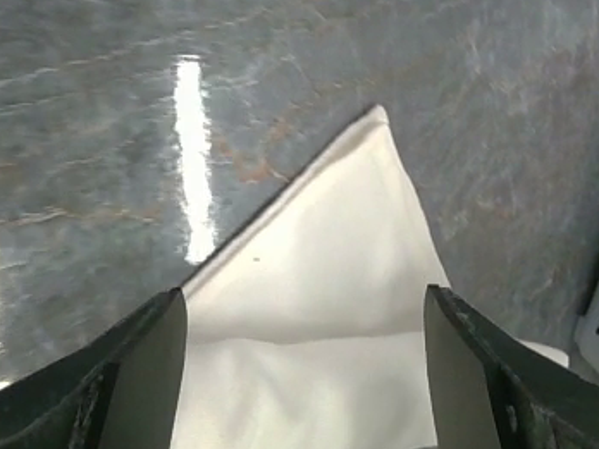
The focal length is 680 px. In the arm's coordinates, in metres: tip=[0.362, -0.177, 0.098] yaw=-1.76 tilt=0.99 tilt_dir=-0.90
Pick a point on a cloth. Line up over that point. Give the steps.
Cloth: pixel (307, 374)
Going straight down, the gripper lands at: (103, 242)
Gap right in the image ≈ 0.064 m
Gap up in the image ≈ -0.056 m
Image right, in the arm's axes = (cos(yaw), sin(yaw)) = (cos(-1.76), sin(-1.76)) = (-0.188, -0.982)
Image up, in the arm's axes = (-sin(yaw), cos(yaw)) = (0.982, -0.188)
Move = gap right · image right + gap up · image up = 0.064 · (-0.188, -0.982) + (-0.056) · (0.982, -0.188) = (-0.067, -0.052) m
New position = tip + move = (0.362, -0.177) + (-0.067, -0.052) = (0.295, -0.229) m
Distance to move = √((-0.067)² + (-0.052)²) = 0.085 m
Lined up already (within 0.02 m)? 0.085 ≥ 0.02, so no
